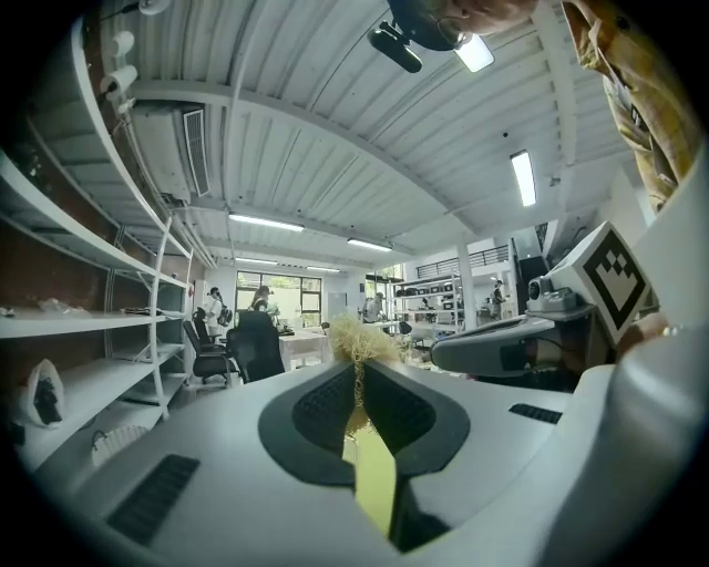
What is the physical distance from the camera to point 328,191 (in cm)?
246.0

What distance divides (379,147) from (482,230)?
10.779ft

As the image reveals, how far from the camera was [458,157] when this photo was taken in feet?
5.59

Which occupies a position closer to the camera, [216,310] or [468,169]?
[468,169]

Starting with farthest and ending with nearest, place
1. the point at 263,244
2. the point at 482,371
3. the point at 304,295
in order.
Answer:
the point at 304,295 > the point at 263,244 > the point at 482,371

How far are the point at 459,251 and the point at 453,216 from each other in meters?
1.54

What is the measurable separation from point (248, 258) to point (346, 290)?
3.30 meters

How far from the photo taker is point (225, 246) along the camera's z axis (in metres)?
3.81

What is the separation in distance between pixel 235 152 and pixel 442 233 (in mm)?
4354

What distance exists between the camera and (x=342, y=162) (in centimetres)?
191.6

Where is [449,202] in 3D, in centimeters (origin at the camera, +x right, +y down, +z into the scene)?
(171.7, -140.8, 266.7)

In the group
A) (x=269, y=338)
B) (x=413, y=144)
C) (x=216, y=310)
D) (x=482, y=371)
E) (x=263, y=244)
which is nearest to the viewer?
(x=482, y=371)

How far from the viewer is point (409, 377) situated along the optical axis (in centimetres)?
7.5

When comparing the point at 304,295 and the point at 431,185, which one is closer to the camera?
the point at 431,185

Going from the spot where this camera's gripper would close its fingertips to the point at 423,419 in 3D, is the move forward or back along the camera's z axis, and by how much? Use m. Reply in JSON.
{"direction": "back", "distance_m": 0.055}

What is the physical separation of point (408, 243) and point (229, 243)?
194.48 inches

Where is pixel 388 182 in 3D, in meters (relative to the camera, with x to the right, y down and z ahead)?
(0.496, -1.458, 2.286)

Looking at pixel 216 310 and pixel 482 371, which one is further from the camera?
pixel 216 310

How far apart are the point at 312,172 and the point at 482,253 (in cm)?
543.5

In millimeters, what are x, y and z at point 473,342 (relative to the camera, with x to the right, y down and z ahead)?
(89, 48, 106)

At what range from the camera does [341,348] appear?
10.8 centimetres

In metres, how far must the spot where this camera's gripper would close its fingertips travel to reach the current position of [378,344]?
0.01

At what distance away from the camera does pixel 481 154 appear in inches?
61.45

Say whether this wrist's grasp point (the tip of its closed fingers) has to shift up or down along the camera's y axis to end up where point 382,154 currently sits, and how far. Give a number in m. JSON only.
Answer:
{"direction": "up", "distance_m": 1.521}

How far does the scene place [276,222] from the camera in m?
2.52

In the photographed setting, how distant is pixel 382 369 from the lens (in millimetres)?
87

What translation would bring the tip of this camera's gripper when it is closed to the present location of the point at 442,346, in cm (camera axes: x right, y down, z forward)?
(6.4, 0.2, 1.3)
